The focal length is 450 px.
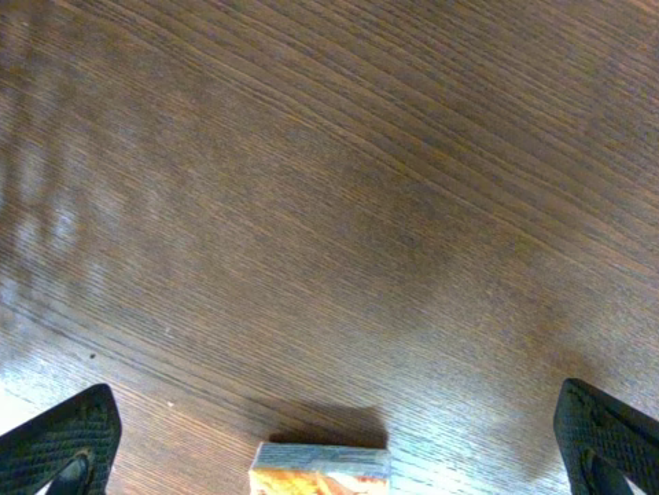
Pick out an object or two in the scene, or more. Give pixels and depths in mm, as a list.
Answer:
- packet (317, 472): 231 mm

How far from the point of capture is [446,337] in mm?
230

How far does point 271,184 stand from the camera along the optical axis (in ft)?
0.718

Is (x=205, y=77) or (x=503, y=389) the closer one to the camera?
(x=205, y=77)

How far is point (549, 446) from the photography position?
24.1 cm

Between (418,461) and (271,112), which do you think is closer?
(271,112)

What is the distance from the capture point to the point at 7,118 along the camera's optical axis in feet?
0.735

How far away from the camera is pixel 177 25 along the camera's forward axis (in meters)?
0.204

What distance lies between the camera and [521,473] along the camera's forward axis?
24.7 cm

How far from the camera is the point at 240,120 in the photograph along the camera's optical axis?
0.212 meters

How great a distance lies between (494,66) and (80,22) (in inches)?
7.51

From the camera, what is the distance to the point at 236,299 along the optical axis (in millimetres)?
237

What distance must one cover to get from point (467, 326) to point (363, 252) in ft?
0.218

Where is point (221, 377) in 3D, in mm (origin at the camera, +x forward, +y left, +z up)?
(251, 60, -73)

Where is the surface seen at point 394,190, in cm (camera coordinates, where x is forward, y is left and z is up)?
(21.3, -3.1, 2.7)

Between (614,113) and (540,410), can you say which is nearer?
(614,113)

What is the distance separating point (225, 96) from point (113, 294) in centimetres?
12.3

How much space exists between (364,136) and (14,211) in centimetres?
18.8
